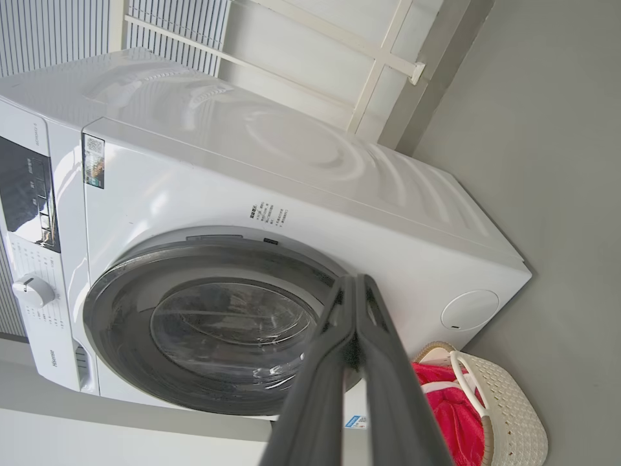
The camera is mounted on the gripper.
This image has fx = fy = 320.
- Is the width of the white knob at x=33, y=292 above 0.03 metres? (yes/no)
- Yes
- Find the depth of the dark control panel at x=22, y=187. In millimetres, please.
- The dark control panel at x=22, y=187 sits 404 millimetres from the camera.
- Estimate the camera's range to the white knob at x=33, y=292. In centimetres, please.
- Along the camera's viewing axis, the white knob at x=33, y=292 is 47.8 centimetres out.
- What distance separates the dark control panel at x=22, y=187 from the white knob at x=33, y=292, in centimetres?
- The 3D distance between the dark control panel at x=22, y=187 and the white knob at x=33, y=292 comes to 17.9 centimetres.
